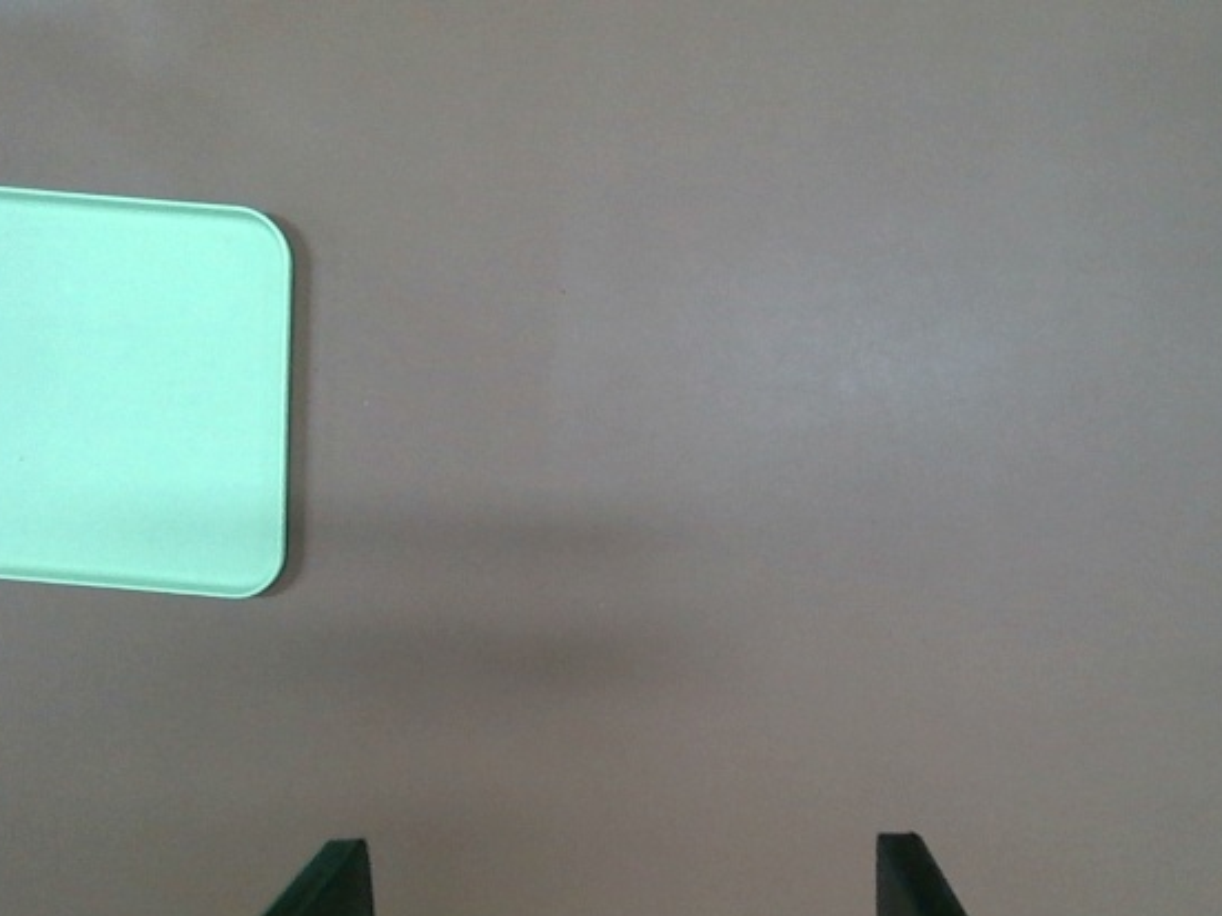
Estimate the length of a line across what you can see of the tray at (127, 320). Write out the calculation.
True size: about 26.7 cm
Edge pixels: (121, 587), (129, 201)
Size in the image = sqrt((129 - 121)^2 + (587 - 201)^2) = 386 px
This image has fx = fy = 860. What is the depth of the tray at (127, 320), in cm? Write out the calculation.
Depth = focal length * true size / size in the image = 860 * 26.7 / 386 = 59.5 cm
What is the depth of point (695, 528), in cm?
59.5
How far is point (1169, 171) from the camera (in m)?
0.552
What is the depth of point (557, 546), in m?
0.599
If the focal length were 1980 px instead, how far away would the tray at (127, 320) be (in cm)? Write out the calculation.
Depth = focal length * true size / size in the image = 1980 * 26.7 / 386 = 137.0 cm
